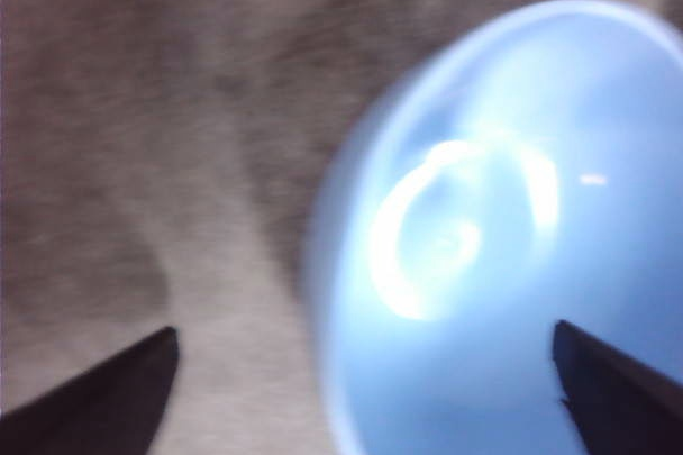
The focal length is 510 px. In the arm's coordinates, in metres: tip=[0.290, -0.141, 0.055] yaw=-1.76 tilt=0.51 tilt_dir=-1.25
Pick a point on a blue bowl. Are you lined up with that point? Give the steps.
Blue bowl: pixel (528, 185)
Where the gripper would land: (348, 321)
Gap right in the picture ≈ 0.072 m
Gap up in the picture ≈ 0.032 m
Picture right, in the arm's axes = (cos(yaw), sin(yaw)) = (cos(-1.76), sin(-1.76)) = (-0.188, -0.982)
Picture up, in the arm's axes = (-sin(yaw), cos(yaw)) = (0.982, -0.188)
Move = gap right × picture right + gap up × picture up = 0.072 × (-0.188, -0.982) + 0.032 × (0.982, -0.188) = (0.018, -0.077) m
New position = tip + move = (0.290, -0.141) + (0.018, -0.077) = (0.308, -0.218) m
Length of the move = √(0.018² + (-0.077)²) = 0.079 m
Lined up (within 0.02 m)? 0.079 ≥ 0.02, so no
